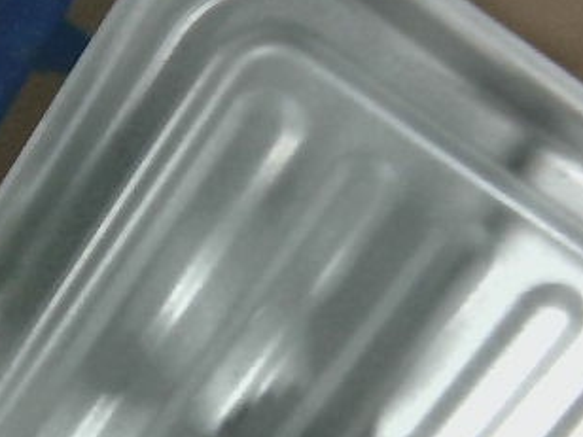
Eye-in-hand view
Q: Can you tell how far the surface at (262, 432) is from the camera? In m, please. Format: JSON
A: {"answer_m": 0.158}
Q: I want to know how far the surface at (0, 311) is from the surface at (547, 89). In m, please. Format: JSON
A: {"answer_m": 0.100}
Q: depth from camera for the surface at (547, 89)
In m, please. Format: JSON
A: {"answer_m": 0.145}
